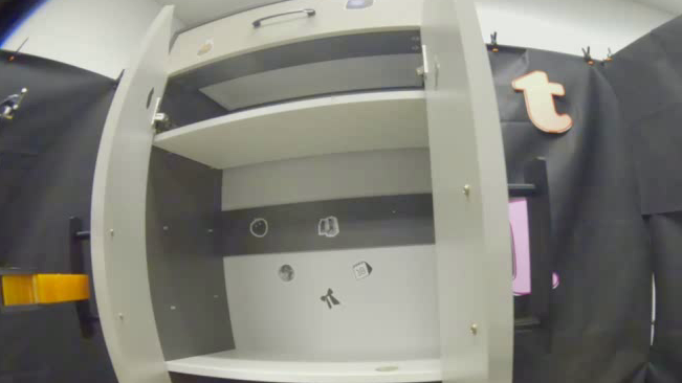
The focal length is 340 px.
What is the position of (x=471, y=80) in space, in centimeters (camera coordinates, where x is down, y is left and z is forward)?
(-8.1, -7.3, 18.5)

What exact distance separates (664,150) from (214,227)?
127.3cm

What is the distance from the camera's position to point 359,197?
2.399 feet

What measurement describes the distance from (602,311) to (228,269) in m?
1.083

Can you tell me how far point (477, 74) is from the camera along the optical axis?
0.609 ft

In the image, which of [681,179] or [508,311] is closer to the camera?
[508,311]

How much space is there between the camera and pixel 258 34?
542 millimetres

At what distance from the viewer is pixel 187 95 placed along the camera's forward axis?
0.617 m

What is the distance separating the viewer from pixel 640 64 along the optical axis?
28.96 inches

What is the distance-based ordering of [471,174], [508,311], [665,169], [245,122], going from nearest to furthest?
[508,311] < [471,174] < [245,122] < [665,169]

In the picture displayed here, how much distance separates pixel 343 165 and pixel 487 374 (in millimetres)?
633

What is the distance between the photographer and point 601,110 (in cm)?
89.2

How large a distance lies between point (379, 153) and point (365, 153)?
32 mm

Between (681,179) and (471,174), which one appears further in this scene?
(681,179)

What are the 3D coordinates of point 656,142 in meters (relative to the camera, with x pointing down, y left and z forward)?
(-0.260, -0.934, 0.700)

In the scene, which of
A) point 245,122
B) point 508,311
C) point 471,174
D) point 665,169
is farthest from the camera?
point 665,169

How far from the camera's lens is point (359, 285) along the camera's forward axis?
69.1 cm

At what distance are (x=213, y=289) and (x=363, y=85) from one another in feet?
1.945

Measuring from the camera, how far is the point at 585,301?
75.3 cm

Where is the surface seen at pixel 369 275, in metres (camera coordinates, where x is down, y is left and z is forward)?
(0.202, -0.058, 0.691)

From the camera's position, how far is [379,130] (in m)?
0.596

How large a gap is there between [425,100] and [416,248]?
1.206 ft

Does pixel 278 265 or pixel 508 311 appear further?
pixel 278 265
